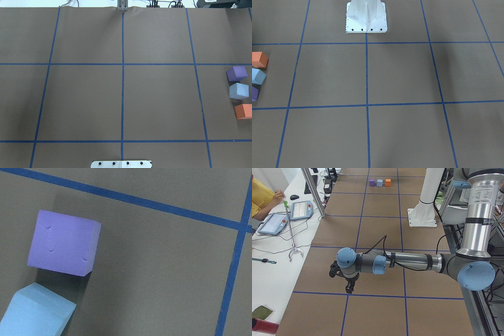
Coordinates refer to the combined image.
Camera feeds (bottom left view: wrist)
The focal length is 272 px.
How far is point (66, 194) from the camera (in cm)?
35.0
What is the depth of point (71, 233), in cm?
28.8
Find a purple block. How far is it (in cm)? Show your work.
Location: (64, 250)
Edge pixels: (58, 271), (70, 216)
Size in the image = sqrt((70 - 58)^2 + (271 - 216)^2) = 56 px
Actual size ≈ 6.0 cm
Distance = focal length * actual size / size in the image = 272 * 6.0 / 56 = 29.1 cm
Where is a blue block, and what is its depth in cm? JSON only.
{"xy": [32, 323], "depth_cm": 27.6}
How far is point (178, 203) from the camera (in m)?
0.353
